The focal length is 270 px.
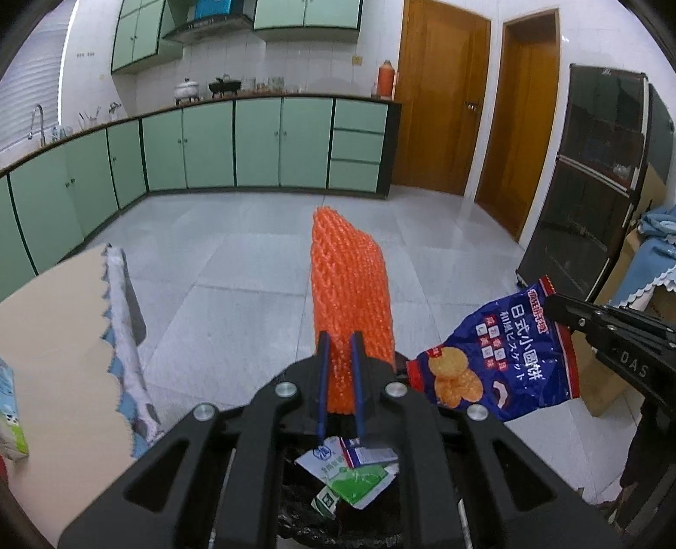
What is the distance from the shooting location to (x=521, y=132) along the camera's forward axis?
1643 mm

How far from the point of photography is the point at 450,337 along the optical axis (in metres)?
0.173

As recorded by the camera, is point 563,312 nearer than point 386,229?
Yes

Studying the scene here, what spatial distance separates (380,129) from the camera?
167.3 centimetres

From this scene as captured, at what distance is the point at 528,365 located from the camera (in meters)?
0.133

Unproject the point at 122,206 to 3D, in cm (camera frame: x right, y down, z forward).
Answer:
(-179.2, -56.5, 159.1)

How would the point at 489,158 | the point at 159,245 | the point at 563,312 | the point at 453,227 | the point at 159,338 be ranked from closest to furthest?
the point at 563,312, the point at 159,338, the point at 159,245, the point at 453,227, the point at 489,158

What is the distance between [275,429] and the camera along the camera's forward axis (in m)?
0.063

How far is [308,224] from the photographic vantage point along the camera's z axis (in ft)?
5.082

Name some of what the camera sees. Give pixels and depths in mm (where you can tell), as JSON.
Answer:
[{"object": "orange foam net sleeve", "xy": [349, 294]}, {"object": "wooden table", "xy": [51, 346]}, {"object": "dark cabinet", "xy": [597, 187]}, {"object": "bag", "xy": [503, 363], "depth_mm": 147}, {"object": "cardboard box", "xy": [605, 380]}, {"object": "carton", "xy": [8, 415]}]

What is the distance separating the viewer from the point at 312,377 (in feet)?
0.282

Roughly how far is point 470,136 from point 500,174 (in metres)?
0.485

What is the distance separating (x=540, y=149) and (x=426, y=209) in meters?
1.118

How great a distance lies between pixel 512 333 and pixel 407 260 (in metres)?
1.173

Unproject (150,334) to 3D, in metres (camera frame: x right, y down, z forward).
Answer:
(-0.680, 0.216, 0.760)

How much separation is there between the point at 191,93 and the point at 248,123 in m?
0.771

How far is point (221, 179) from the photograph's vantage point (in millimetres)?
1891

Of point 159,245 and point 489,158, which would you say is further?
point 489,158
